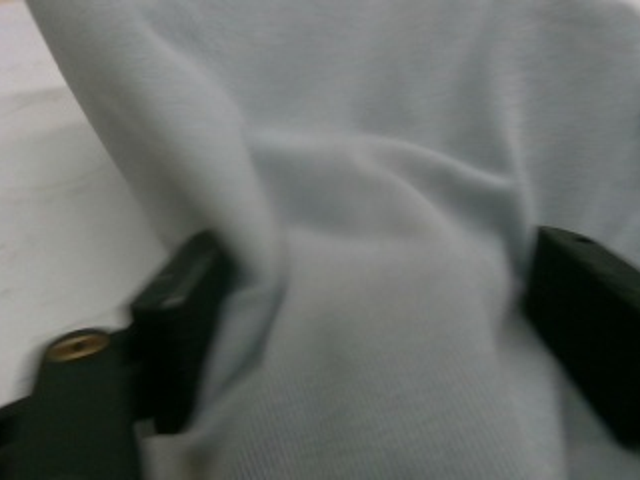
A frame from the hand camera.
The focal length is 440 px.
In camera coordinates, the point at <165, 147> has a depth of 4 inches.
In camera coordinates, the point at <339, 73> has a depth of 6 inches.
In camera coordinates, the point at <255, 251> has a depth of 4 inches.
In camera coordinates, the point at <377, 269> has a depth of 4 inches.
